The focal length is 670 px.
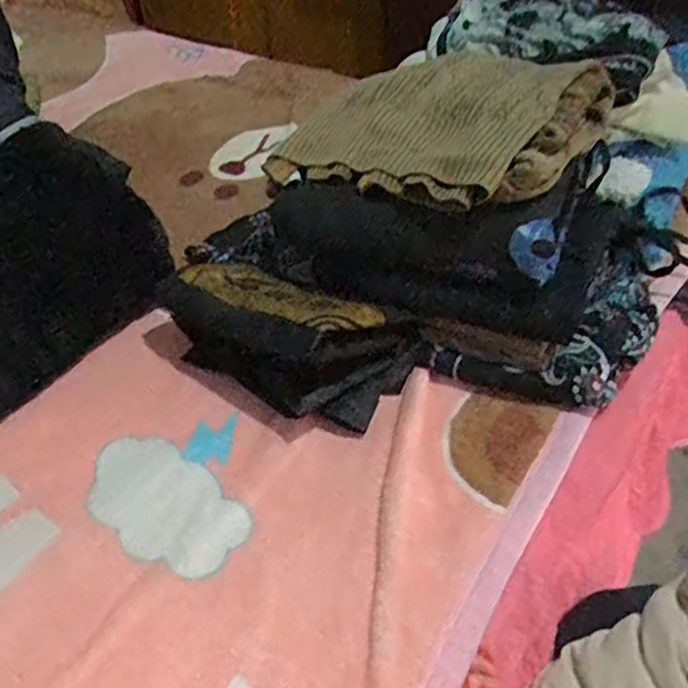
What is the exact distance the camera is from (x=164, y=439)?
1.614ft

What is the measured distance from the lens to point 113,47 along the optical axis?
3.503ft

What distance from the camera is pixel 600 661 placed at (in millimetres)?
290

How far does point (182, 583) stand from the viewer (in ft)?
1.34

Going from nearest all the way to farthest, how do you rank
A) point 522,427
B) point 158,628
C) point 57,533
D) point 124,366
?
point 158,628 < point 57,533 < point 522,427 < point 124,366

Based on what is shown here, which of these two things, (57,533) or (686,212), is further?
(686,212)

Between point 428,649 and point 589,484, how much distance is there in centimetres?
17.3

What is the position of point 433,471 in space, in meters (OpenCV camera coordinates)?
(0.062, 0.088, 0.464)

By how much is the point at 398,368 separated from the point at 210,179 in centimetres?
41.6

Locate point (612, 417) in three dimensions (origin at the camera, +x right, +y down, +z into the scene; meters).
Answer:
(0.200, 0.055, 0.500)

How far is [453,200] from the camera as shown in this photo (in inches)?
18.02

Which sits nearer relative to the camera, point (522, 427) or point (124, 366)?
point (522, 427)

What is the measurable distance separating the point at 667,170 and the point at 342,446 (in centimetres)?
41.1

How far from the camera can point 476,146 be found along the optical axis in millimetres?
457

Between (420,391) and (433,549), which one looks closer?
(433,549)

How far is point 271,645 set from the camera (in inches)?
14.87

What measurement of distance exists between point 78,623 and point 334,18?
4.190 ft

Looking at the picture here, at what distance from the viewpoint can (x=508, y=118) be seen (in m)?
0.47

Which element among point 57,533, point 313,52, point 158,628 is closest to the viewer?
point 158,628

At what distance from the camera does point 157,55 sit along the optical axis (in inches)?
41.27

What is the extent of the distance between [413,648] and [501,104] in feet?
1.20

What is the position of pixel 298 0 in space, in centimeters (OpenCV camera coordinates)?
(-9.7, -73.5, 144.1)

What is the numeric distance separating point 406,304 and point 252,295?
11.6cm
